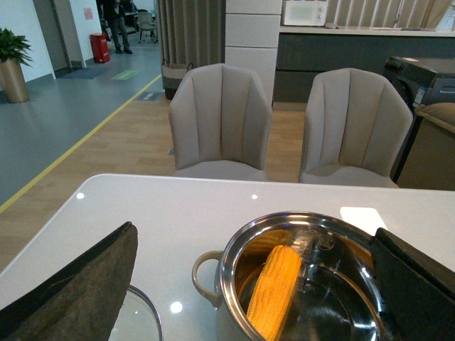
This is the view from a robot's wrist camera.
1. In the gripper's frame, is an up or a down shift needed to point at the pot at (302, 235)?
down
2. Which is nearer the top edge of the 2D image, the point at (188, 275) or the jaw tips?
the jaw tips
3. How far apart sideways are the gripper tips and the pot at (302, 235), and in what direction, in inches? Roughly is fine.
4 inches to the right
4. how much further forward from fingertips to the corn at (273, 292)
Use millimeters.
170 millimeters
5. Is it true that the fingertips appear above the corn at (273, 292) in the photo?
yes
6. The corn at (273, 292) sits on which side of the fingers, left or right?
right
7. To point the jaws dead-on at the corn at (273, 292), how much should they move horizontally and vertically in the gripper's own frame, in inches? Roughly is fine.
2 inches to the right / 10 inches down
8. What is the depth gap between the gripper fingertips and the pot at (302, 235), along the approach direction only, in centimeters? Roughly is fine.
25 centimeters
